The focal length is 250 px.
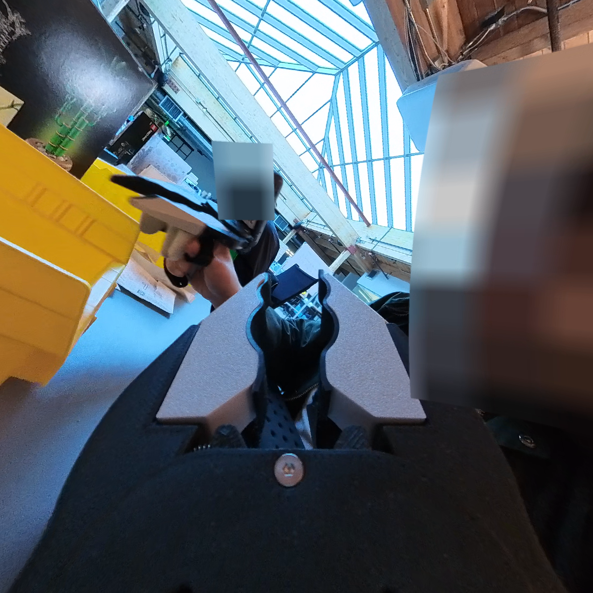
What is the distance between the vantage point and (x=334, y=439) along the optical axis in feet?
1.154

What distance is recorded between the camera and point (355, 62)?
4.902m

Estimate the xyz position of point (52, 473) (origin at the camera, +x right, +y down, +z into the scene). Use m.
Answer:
(-0.142, 0.103, 0.145)

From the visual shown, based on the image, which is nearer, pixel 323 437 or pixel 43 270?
pixel 43 270

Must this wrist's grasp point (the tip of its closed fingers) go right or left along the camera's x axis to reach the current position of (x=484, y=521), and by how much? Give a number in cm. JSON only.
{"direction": "right", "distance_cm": 3.5}

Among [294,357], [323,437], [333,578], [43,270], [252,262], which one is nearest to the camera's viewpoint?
[333,578]

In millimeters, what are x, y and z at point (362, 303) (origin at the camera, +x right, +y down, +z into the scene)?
(28, 3, 105)

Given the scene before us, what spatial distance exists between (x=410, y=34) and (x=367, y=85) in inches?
141.30

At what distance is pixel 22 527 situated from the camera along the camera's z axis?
0.121 meters

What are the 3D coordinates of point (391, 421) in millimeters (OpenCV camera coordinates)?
(24, 32, 63)

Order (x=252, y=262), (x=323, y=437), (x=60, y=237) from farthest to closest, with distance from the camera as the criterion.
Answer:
(x=252, y=262) → (x=323, y=437) → (x=60, y=237)

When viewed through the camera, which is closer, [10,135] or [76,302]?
[76,302]

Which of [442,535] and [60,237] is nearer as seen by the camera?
[442,535]

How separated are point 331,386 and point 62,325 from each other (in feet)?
0.517

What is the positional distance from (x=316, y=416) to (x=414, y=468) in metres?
0.375

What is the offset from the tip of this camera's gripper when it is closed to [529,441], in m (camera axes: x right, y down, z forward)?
(0.220, 0.151, 0.082)

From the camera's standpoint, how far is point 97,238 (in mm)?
292

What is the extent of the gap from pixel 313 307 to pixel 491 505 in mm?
4961

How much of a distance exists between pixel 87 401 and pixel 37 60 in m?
0.388

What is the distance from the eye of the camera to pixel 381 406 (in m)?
0.066

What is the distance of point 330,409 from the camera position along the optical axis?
0.073 m

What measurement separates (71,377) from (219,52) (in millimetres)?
6520

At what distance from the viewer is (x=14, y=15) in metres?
0.252

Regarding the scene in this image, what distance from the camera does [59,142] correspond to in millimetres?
355

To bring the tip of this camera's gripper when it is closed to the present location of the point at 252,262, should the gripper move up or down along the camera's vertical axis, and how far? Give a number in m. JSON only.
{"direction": "up", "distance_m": 0.152}

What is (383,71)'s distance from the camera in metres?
4.365

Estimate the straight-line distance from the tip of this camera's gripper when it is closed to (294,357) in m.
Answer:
0.361
